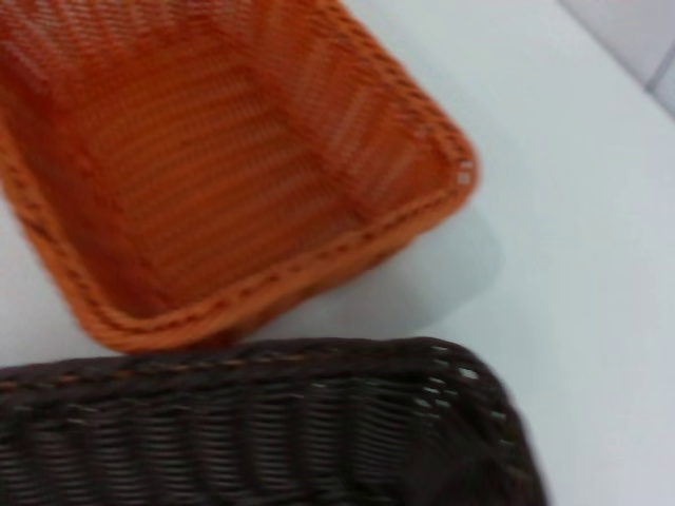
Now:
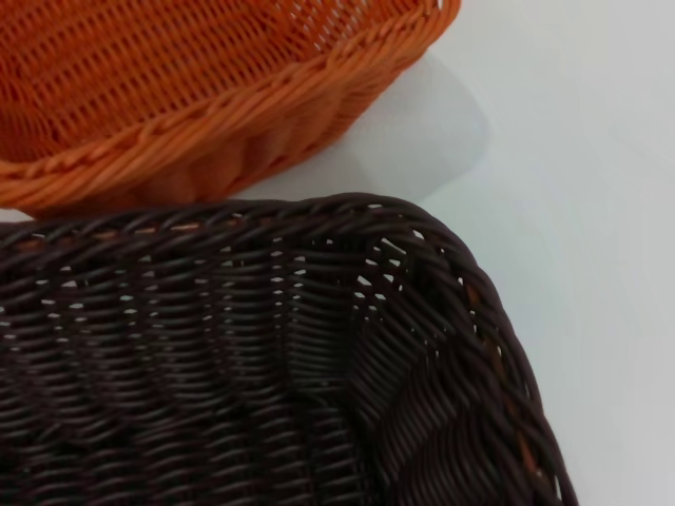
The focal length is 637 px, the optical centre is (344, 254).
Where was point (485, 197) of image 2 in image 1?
[500, 312]
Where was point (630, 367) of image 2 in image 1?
[623, 469]
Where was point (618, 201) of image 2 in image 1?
[616, 318]
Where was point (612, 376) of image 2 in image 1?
[608, 478]
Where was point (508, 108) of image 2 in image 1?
[521, 231]
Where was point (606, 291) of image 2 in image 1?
[605, 400]
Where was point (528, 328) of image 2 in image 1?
[537, 432]
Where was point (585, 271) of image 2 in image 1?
[587, 381]
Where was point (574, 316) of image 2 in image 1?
[576, 422]
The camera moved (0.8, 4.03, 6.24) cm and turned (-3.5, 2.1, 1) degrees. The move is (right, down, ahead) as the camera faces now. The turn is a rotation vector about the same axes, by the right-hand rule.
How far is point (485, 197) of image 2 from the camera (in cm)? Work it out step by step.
Match in image 1: (500, 312)
Lens distortion: small
Corrected for the turn = (500, 312) rotated by (3.5, -2.1, -1) degrees = (476, 270)
Shift in y = 270 − 197 = 73 px
Pixels from centre = 270 − 254 = 16 px
Depth = (focal length × move down − pixels from centre × move ahead) ÷ shift = (637 × 4.03 − 16 × 6.24) ÷ 73 = (2567.11 − 99.84) ÷ 73 = 2467.27 ÷ 73 = 33.8 cm
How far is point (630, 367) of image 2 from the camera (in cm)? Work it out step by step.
Match in image 1: (623, 469)
Lens distortion: small
Corrected for the turn = (623, 469) rotated by (3.5, -2.1, -1) degrees = (594, 419)
Shift in y = 419 − 367 = 52 px
Pixels from centre = 419 − 254 = 165 px
Depth = (focal length × move down − pixels from centre × move ahead) ÷ shift = (637 × 4.03 − 165 × 6.24) ÷ 52 = (2567.11 − 1029.6) ÷ 52 = 1537.51 ÷ 52 = 29.6 cm
